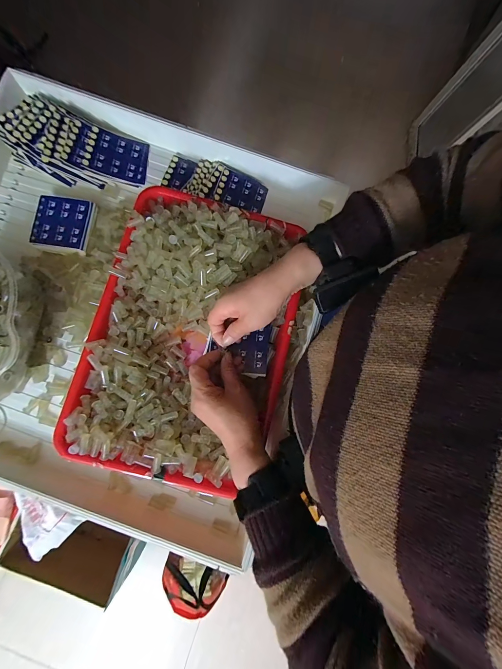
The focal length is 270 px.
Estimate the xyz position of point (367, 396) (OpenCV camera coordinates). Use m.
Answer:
(0.082, 0.044, 0.192)

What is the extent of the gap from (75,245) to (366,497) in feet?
1.570

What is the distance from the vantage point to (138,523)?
34.9 cm

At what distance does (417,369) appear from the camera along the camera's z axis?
169 millimetres

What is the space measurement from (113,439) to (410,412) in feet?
1.096

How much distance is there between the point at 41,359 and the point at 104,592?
0.945 m

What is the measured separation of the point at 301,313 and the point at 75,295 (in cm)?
33.6

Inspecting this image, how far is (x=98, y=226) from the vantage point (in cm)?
41.8

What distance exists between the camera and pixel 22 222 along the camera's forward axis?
0.437 m

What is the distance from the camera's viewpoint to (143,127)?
44.8 cm

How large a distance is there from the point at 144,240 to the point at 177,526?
15.19 inches

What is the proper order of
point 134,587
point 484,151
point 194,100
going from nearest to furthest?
1. point 484,151
2. point 194,100
3. point 134,587

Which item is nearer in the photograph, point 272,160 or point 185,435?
point 185,435

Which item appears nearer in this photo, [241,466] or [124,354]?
[241,466]

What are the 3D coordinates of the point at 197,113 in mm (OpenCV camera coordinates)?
(-85, -350, 430)

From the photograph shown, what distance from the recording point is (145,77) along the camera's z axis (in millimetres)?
397

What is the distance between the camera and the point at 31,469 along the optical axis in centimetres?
38.8

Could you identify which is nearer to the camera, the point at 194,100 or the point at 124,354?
the point at 124,354

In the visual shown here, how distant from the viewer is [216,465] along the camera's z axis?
354 mm

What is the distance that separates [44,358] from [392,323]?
455mm

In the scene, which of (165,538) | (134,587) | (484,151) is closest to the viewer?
(484,151)

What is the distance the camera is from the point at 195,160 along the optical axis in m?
0.472

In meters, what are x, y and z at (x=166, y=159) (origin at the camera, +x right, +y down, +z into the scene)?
(-0.143, -0.297, 0.463)
